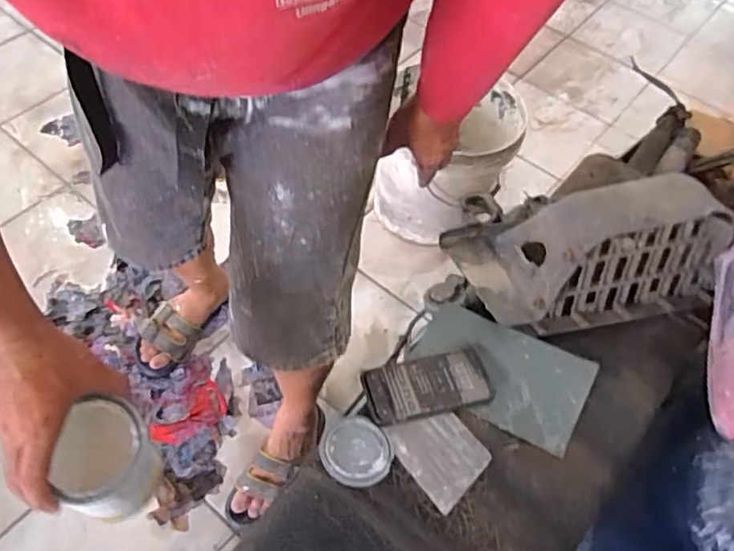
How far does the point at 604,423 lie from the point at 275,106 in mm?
606

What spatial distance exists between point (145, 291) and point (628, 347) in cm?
92.5

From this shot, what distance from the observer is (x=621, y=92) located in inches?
72.88

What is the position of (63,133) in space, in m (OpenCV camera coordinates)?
(-0.796, -0.371, 1.506)

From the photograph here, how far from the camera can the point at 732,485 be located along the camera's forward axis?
0.803 metres

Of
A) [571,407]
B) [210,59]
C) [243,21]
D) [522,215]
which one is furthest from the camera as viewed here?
[522,215]

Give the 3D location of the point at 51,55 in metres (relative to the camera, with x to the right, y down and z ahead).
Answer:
(-0.915, -0.637, 1.676)

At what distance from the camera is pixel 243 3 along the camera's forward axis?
0.280m

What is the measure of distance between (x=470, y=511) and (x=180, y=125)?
21.80 inches

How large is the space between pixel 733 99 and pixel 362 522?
1950mm

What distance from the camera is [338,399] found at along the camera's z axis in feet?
3.902

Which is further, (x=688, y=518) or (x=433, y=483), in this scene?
(x=688, y=518)

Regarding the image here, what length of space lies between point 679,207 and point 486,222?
258mm

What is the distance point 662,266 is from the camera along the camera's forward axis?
0.897 meters

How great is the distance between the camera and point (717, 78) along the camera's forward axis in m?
2.133

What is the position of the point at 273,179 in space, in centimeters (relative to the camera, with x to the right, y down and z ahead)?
(-9.3, -9.2, 57.9)

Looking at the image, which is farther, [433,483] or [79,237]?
[79,237]

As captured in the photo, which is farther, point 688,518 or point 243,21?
point 688,518

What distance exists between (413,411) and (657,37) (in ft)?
5.763

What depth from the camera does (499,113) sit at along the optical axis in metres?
1.359

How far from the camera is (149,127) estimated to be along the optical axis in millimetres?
607

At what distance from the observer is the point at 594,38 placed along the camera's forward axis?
1.971 metres

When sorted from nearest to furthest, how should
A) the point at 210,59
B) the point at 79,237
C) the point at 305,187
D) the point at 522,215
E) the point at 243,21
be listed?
the point at 243,21
the point at 210,59
the point at 305,187
the point at 522,215
the point at 79,237
